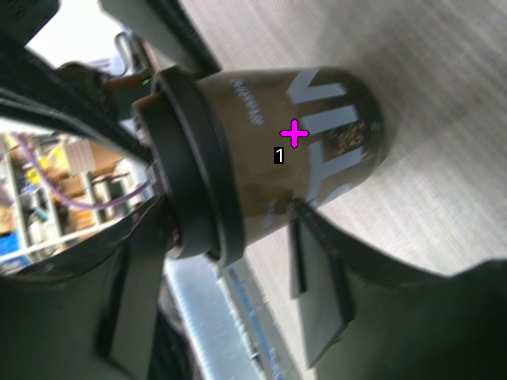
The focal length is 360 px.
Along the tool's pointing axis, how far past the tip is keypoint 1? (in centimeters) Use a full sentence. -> The forward offset of keypoint 1 from the gripper's fingertips along the gripper's axis is 1.5 centimeters.
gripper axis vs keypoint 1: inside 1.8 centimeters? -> no
